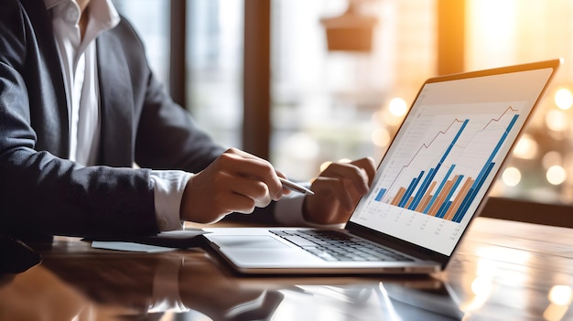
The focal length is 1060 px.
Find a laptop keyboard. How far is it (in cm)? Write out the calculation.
Position in the image: (338, 246)
Edges: (272, 231), (411, 259)
Size in the image = √((411 - 272)² + (259 - 231)²) = 142 px
Real size ≈ 16.9 cm
Depth = focal length · real size / size in the image = 1060 · 16.9 / 142 = 126.2 cm
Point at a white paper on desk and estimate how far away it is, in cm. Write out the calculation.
Position in the image: (129, 247)
Edges: (91, 243), (173, 250)
Size in the image = √((173 - 91)² + (250 - 243)²) = 82 px
Real size ≈ 10.0 cm
Depth = focal length · real size / size in the image = 1060 · 10.0 / 82 = 129.3 cm
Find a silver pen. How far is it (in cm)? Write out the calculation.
Position in the image: (295, 187)
Edges: (278, 178), (313, 194)
Size in the image = √((313 - 278)² + (194 - 178)²) = 38 px
Real size ≈ 4.7 cm
Depth = focal length · real size / size in the image = 1060 · 4.7 / 38 = 131.1 cm
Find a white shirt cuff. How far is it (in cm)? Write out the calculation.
Position in the image: (168, 197)
Edges: (167, 230), (169, 170)
Size in the image = √((169 - 167)² + (230 - 170)²) = 60 px
Real size ≈ 7.3 cm
Depth = focal length · real size / size in the image = 1060 · 7.3 / 60 = 129.0 cm
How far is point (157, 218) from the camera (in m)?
1.300
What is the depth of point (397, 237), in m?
1.268
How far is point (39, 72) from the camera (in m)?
1.522
